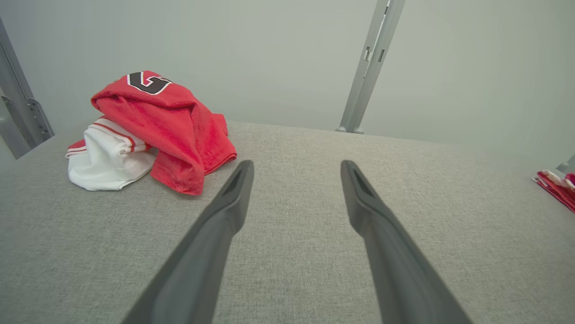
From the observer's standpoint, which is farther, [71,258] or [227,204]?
[71,258]

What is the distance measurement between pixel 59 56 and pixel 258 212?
76.0 centimetres

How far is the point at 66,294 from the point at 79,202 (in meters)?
0.10

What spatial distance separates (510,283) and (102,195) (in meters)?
0.44

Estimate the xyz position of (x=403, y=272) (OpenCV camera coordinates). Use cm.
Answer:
(3.1, 3.2, 5.8)

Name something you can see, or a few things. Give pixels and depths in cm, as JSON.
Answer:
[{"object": "garment", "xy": [153, 125], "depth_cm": 24.5}]

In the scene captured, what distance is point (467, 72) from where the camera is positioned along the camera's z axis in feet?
2.25

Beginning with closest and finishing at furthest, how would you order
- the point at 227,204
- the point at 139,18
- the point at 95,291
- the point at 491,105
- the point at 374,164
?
the point at 227,204 < the point at 95,291 < the point at 374,164 < the point at 139,18 < the point at 491,105

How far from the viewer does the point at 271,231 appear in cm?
22.0

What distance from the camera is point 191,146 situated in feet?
0.79

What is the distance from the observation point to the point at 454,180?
0.35m

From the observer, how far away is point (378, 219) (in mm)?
73

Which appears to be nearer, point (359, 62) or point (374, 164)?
point (374, 164)

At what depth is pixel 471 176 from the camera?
0.37 m

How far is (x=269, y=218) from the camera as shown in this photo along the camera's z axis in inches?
9.18

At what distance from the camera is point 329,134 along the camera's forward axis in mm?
443

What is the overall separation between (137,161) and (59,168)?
0.11 m

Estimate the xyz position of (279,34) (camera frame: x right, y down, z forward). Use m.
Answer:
(-0.024, -0.326, 0.592)
